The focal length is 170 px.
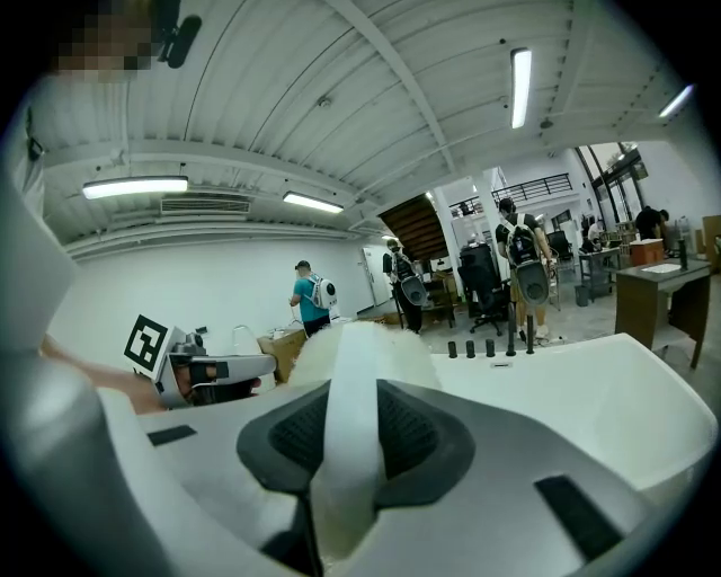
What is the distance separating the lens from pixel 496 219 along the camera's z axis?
2.185 meters

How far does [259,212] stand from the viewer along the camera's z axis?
2469mm

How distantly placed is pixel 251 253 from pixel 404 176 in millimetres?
2999

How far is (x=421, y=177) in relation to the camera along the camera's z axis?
8.768 ft

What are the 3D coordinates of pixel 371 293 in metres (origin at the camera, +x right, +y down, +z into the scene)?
(0.309, -0.015, 5.044)

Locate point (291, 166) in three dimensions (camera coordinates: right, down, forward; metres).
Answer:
(-0.858, -1.578, 1.715)

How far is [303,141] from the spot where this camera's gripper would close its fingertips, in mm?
2299

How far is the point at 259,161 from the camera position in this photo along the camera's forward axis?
4.578 feet

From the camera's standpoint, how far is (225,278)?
216.8 cm

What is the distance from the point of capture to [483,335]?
1.947m

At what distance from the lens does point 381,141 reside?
5.682 ft

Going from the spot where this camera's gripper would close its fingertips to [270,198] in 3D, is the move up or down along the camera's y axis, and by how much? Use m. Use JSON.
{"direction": "up", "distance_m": 1.408}

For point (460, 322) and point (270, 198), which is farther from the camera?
point (460, 322)

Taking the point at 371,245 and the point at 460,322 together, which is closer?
the point at 460,322

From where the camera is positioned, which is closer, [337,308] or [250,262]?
[250,262]

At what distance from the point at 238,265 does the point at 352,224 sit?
8.748 feet

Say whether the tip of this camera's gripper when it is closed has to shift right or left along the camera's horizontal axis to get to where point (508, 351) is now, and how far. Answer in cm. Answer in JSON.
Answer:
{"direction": "right", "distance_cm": 69.4}

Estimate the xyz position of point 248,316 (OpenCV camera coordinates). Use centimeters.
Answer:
(-175.3, 34.3, 235.5)

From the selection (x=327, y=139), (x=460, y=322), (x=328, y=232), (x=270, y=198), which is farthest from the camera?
(x=328, y=232)

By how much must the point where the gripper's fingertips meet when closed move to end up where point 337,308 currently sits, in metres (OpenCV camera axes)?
(-0.509, 0.259, 3.585)

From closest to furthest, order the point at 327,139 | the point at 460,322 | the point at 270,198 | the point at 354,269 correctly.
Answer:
the point at 327,139 → the point at 270,198 → the point at 460,322 → the point at 354,269

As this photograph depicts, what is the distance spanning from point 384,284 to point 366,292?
107.6 centimetres

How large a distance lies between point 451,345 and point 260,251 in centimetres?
305.9

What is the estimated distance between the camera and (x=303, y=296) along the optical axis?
2200 millimetres

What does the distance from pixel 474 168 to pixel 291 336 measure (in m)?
3.958

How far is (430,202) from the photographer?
11.084ft

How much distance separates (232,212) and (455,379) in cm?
295.7
